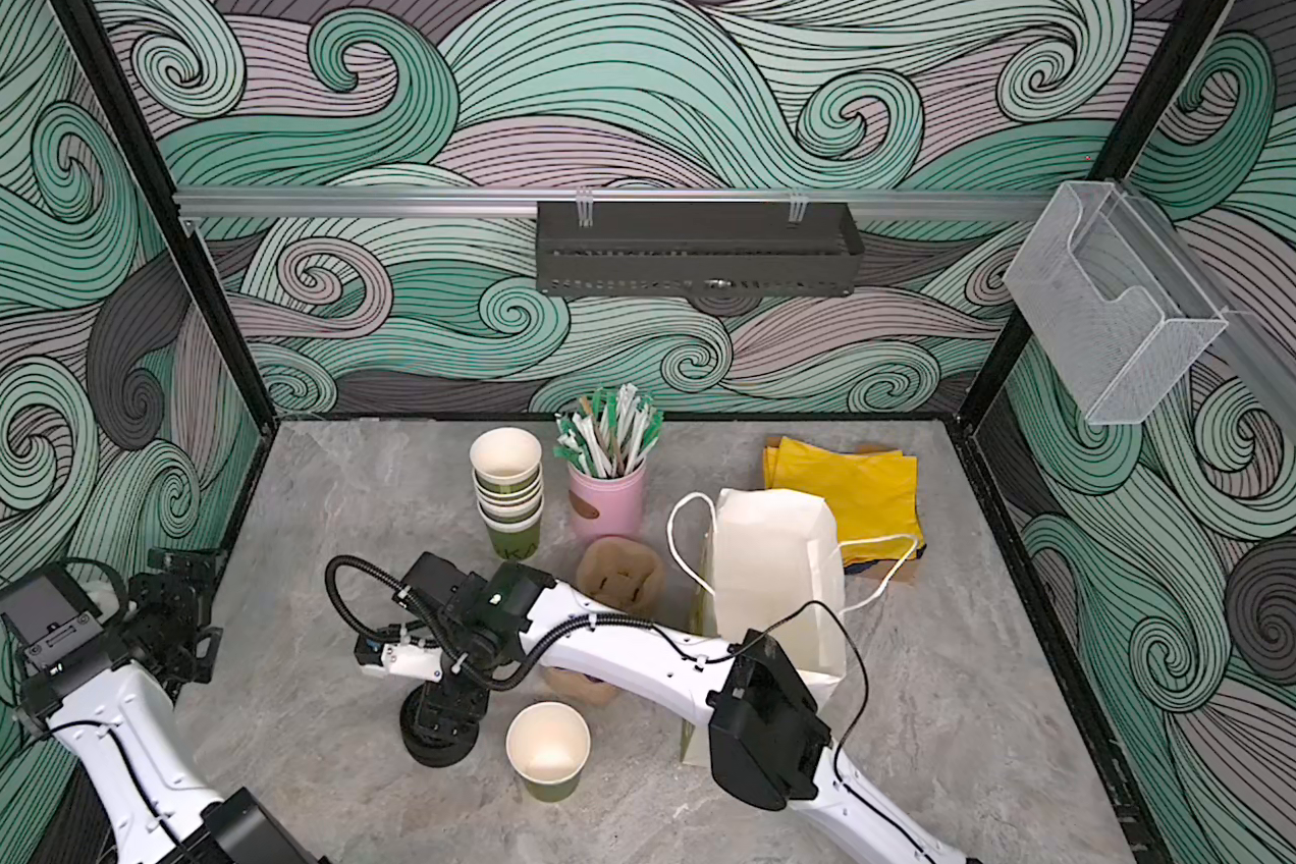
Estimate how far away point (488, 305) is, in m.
1.122
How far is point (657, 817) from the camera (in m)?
0.833
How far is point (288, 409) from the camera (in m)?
1.271
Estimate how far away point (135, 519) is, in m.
0.929
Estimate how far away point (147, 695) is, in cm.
51.1
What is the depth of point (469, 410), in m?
1.248
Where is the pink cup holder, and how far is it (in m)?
(599, 505), 0.994 m
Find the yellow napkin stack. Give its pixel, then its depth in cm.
(875, 498), 107.7 cm
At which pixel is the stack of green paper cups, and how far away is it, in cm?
(506, 465), 96.5 cm
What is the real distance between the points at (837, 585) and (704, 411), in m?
0.550
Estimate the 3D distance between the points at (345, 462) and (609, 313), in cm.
47.7
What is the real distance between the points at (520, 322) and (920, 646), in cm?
73.1
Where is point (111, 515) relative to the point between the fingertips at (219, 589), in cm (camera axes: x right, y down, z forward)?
-17.0, -7.6, 8.4
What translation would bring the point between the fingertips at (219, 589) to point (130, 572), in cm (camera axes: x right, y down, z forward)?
-17.0, -0.3, 12.1
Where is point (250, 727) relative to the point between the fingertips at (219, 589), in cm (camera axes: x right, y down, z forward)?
-1.4, 18.4, 10.3
